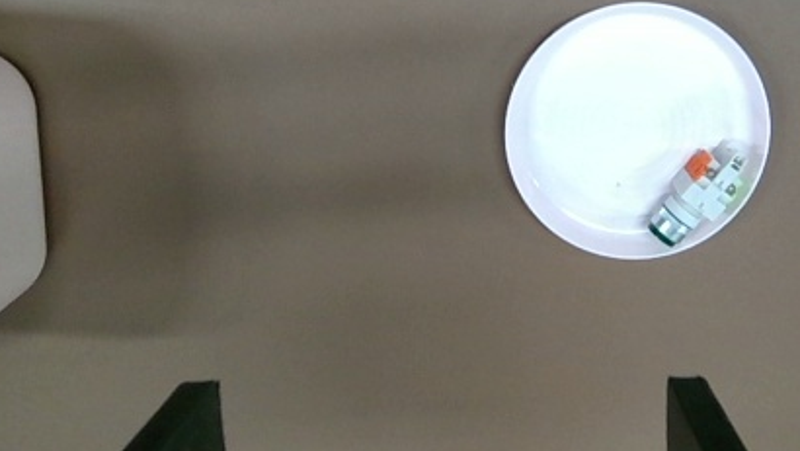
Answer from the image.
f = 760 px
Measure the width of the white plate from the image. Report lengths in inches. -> 7.2
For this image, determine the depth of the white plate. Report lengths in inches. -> 21.1
